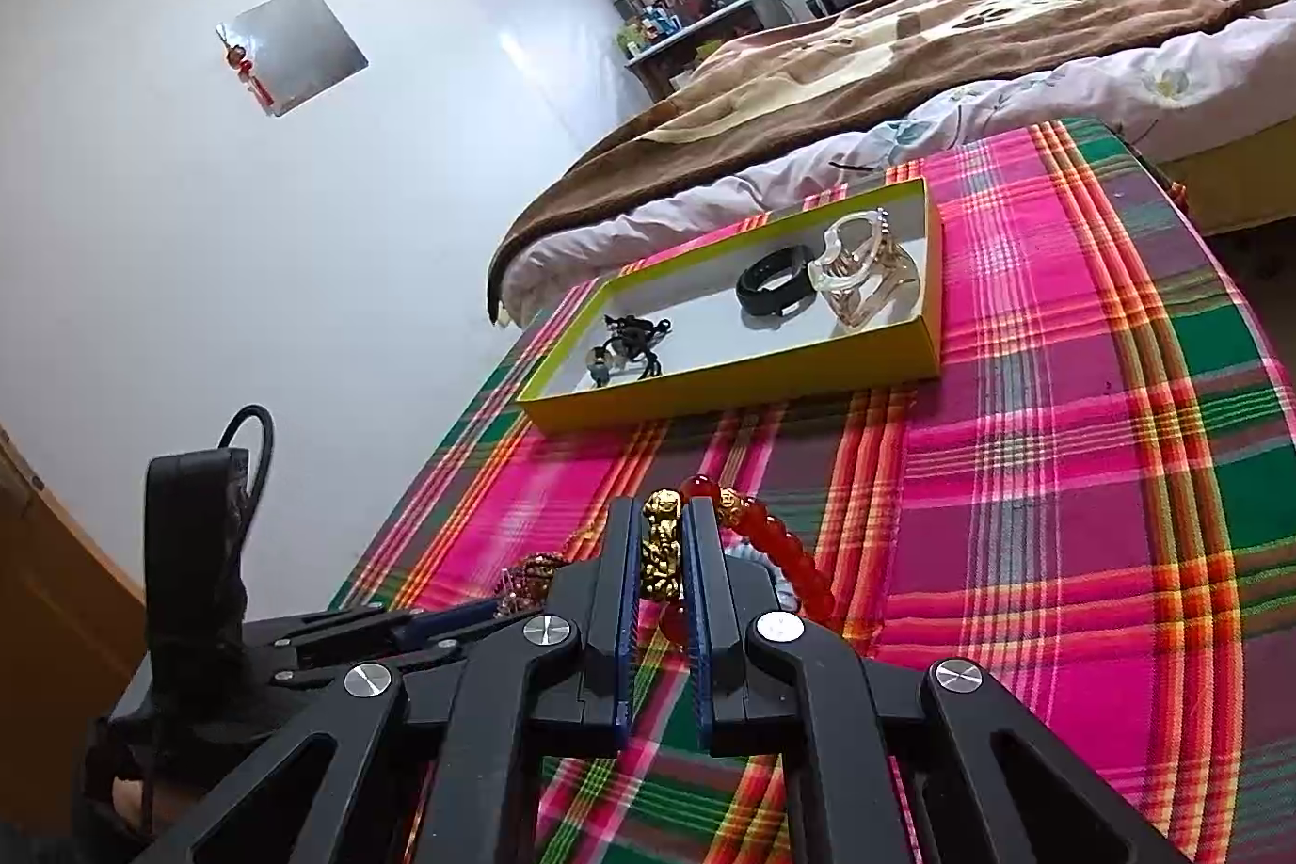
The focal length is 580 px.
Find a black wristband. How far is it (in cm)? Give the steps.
Position in the image: (760, 301)
Edge pixels: (741, 304), (808, 264)
Size in pixels = sqrt((808 - 741)^2 + (304 - 264)^2) = 78 px
Physical size: about 5.0 cm
Distance = focal length * physical size / size in pixels = 580 * 5.0 / 78 = 37.2 cm
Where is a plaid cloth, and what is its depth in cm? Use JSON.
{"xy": [1106, 513], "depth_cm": 14.6}
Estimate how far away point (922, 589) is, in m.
0.172
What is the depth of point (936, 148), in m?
0.599
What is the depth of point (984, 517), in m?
0.178
